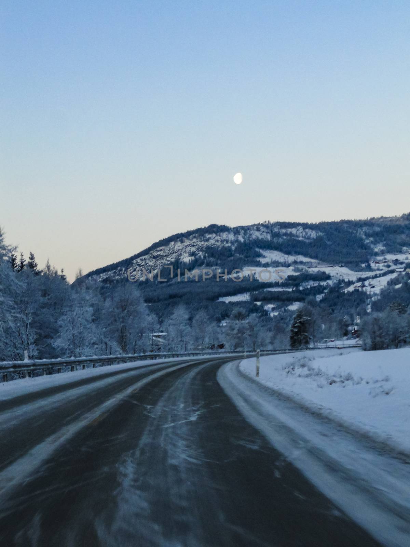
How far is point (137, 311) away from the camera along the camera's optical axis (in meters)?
54.5

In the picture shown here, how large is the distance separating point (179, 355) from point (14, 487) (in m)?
51.5

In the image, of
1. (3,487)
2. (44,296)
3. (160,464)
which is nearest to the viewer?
(3,487)

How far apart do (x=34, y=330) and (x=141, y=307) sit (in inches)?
797

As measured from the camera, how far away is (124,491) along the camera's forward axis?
3912mm

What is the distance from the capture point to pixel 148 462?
4.94 metres

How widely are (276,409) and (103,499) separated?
640 centimetres

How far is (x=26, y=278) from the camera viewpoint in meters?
38.1

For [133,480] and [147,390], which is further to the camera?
[147,390]

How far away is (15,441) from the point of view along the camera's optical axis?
6.05m

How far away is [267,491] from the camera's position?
393cm

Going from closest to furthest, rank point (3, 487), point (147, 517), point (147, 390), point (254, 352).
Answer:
1. point (147, 517)
2. point (3, 487)
3. point (147, 390)
4. point (254, 352)

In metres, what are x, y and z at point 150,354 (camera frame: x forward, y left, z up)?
(44.41, 5.98, -8.82)

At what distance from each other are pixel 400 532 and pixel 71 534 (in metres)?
2.45

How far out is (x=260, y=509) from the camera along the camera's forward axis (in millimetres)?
3469

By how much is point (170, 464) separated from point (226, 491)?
1151 millimetres

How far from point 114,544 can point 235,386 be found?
13.0 metres

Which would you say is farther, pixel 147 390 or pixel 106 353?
pixel 106 353

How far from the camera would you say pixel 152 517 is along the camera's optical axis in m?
3.31

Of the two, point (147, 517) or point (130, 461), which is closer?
point (147, 517)

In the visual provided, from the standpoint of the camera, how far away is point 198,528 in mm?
3109

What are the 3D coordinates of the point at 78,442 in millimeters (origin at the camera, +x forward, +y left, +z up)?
(5949, 1846, -2475)

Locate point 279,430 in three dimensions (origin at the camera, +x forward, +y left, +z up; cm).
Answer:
(696, -128, -268)
